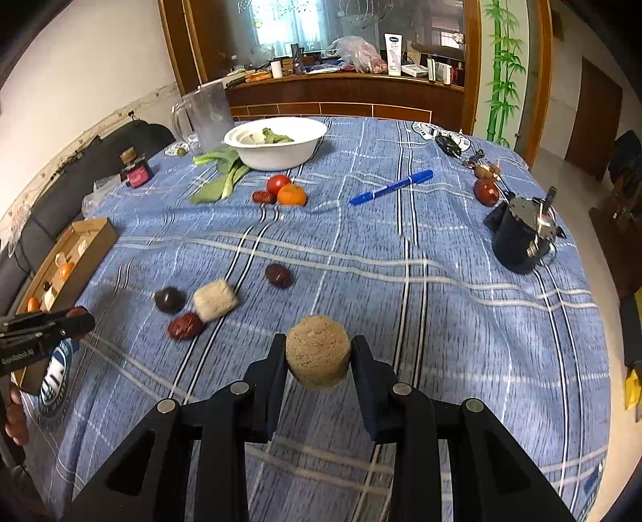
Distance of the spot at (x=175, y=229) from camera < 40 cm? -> yes
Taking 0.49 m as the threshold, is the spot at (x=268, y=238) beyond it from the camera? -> no
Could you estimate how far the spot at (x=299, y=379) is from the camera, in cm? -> 10.3
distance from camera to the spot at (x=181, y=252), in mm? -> 240
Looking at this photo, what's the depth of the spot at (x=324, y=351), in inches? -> 4.0
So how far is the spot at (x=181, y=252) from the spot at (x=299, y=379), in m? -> 0.208
